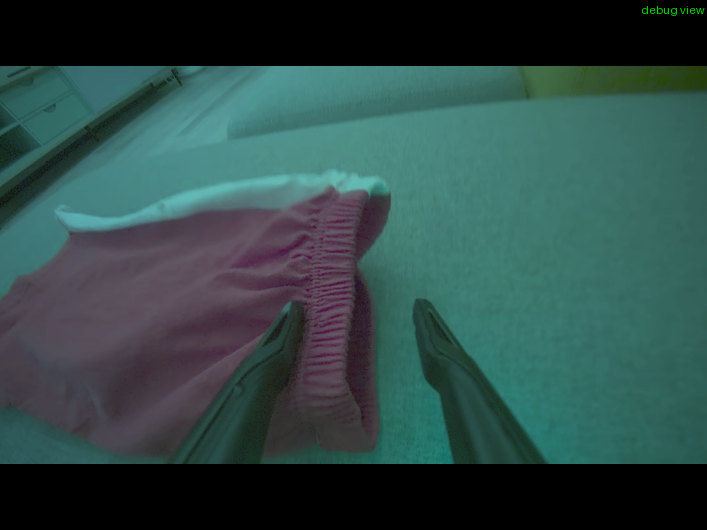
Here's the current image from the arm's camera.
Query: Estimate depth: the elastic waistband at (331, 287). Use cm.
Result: about 10.5 cm
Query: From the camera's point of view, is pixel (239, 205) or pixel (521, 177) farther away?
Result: pixel (521, 177)
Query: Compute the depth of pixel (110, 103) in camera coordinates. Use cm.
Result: about 184.9 cm
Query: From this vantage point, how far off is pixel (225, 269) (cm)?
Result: about 12.8 cm
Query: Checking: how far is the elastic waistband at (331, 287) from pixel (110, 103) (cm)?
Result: about 279.6 cm
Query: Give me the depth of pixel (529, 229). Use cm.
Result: about 14.8 cm
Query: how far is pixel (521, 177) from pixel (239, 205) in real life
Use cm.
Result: about 17.6 cm
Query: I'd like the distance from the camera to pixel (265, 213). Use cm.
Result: about 14.5 cm
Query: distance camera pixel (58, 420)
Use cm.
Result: about 13.4 cm
